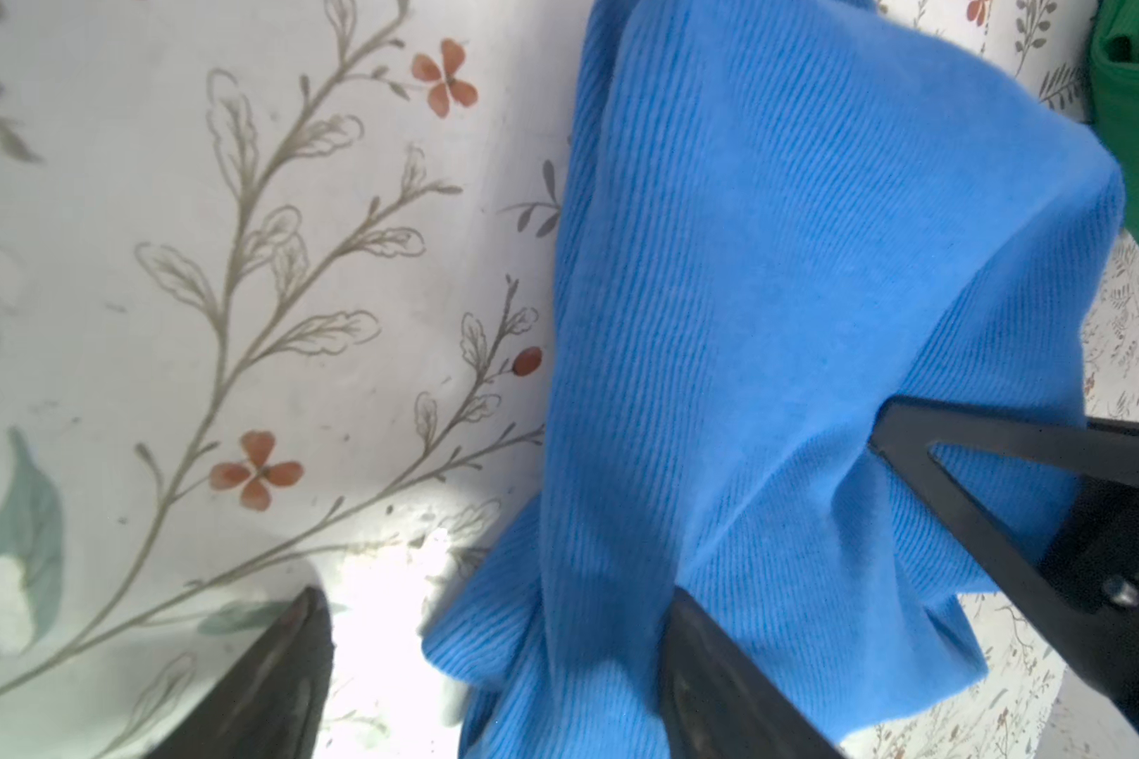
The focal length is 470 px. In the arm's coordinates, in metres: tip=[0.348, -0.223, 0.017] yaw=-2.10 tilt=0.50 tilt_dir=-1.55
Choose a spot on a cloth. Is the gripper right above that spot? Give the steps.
Cloth: pixel (838, 214)
Going straight down, the gripper lands at: (468, 574)
Error right in the picture ≈ 0.072 m
Error up in the picture ≈ 0.073 m
Picture right, in the arm's axes = (cos(yaw), sin(yaw)) = (cos(-2.10), sin(-2.10)) = (-0.505, -0.863)
Picture up, in the arm's axes = (-sin(yaw), cos(yaw)) = (0.863, -0.505)
Move = error right * picture right + error up * picture up = 0.072 * (-0.505, -0.863) + 0.073 * (0.863, -0.505) = (0.027, -0.099) m
Target = tip + move = (0.348, -0.223) + (0.027, -0.099) = (0.375, -0.322) m
Distance to move = sqrt(0.027^2 + (-0.099)^2) = 0.103 m
Lined up (within 0.02 m)? 0.103 >= 0.02, so no
